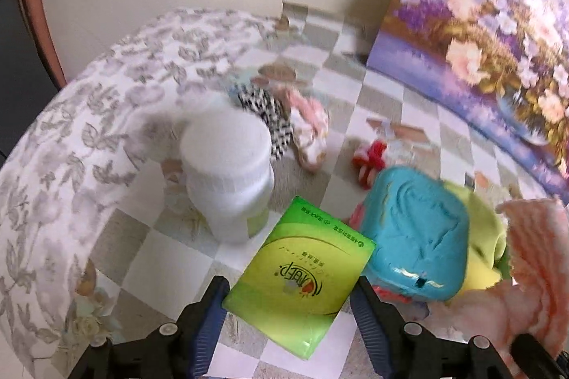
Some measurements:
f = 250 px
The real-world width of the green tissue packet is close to 4.4 cm.
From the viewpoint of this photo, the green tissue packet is 10.4 cm away.
